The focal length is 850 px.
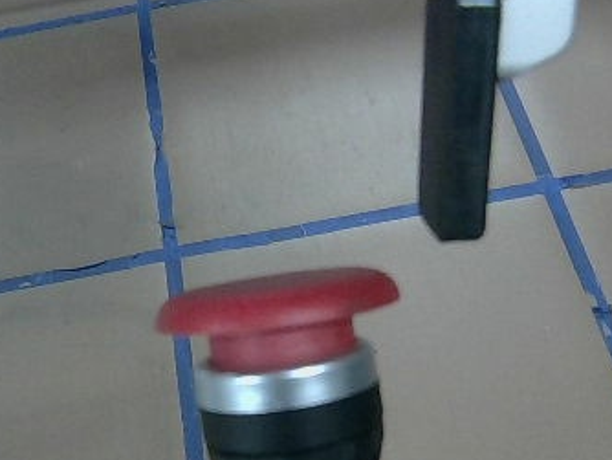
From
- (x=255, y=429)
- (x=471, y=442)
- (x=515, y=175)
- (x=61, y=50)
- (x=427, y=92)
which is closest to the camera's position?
(x=255, y=429)

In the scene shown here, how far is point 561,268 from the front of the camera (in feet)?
1.653

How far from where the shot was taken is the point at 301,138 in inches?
22.68

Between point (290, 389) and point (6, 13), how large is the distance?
2.064 feet

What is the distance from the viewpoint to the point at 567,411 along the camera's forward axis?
451 millimetres

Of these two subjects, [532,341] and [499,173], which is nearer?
[532,341]

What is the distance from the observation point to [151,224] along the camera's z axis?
54.0cm

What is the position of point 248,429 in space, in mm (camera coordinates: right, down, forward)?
(-8, 29, 122)

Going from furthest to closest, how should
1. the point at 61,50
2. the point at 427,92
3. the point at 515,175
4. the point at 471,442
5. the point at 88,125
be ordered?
the point at 61,50 → the point at 88,125 → the point at 515,175 → the point at 471,442 → the point at 427,92

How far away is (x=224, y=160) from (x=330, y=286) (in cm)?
45.5

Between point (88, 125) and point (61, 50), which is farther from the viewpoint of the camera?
point (61, 50)

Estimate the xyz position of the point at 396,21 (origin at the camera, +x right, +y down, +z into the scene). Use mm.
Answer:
(65, -151, 638)

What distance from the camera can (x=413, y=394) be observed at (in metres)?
0.461

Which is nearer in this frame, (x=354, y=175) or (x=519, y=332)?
(x=519, y=332)

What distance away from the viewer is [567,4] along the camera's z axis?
0.132 metres

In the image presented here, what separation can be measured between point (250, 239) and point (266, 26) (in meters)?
0.193

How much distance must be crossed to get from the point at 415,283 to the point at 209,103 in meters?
0.203

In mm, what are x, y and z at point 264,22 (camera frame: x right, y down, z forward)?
(-31, -153, 646)

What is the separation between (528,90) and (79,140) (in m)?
0.307

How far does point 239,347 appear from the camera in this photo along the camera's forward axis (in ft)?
0.399

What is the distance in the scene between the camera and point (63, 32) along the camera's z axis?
65.4 centimetres

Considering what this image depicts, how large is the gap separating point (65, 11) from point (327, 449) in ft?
2.010

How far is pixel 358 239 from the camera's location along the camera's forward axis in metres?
0.525
